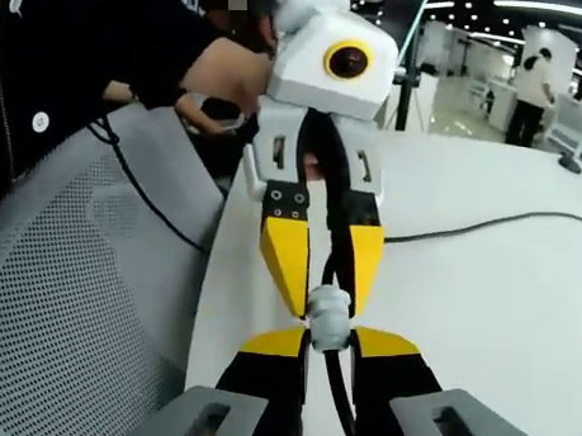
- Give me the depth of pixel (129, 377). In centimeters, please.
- 15.2 cm.
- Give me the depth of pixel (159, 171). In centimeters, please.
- 26.8 cm.
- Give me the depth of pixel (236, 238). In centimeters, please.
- 30.1 cm.
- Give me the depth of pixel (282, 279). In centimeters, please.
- 13.0 cm.
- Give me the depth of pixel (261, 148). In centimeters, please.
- 14.9 cm.
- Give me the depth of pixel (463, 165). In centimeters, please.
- 45.3 cm.
